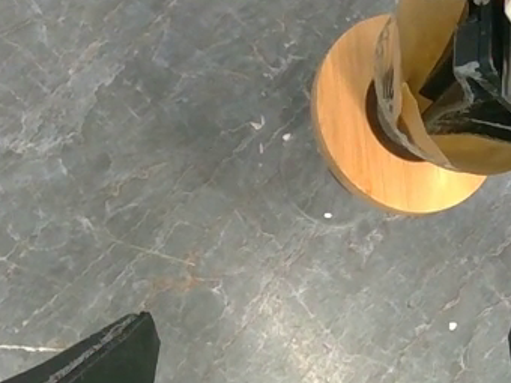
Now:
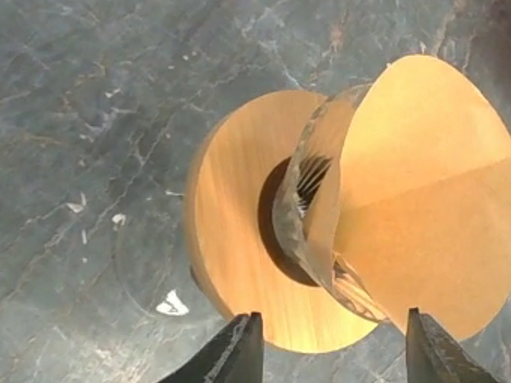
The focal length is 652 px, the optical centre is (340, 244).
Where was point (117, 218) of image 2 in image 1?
[286, 137]
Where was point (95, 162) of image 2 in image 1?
[273, 94]
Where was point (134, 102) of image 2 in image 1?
[305, 51]
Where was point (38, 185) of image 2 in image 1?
[231, 107]
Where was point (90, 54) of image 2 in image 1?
[275, 15]
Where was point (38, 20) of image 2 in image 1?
out of view
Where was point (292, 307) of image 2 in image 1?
[393, 170]
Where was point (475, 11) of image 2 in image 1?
out of view
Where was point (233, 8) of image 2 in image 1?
out of view
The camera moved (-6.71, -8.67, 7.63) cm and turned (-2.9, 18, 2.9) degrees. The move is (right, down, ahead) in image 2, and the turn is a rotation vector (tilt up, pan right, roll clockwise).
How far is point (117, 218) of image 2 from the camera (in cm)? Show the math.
Match in image 1: (286, 137)
Lens distortion: small
Without the rotation = (286, 137) rotated by (2.9, -18, -2.9) degrees = (58, 101)
Parallax in y = 101 - 218 = -117 px
Pixels from centre = 101 - 244 = -143 px
Depth = (focal length × move down - pixels from centre × move ahead) / parallax = (652 × (-8.67) - (-143) × 7.63) / (-117) = (-5652.84 - (-1091.09)) / (-117) = -4561.75 / (-117) = 39.0 cm
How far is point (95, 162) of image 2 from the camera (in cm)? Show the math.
Match in image 1: (273, 94)
Lens distortion: small
Without the rotation = (273, 94) rotated by (2.9, -18, -2.9) degrees = (39, 53)
Parallax in y = 53 - 162 = -109 px
Pixels from centre = 53 - 244 = -191 px
Depth = (focal length × move down - pixels from centre × move ahead) / parallax = (652 × (-8.67) - (-191) × 7.63) / (-109) = (-5652.84 - (-1457.33)) / (-109) = -4195.51 / (-109) = 38.5 cm
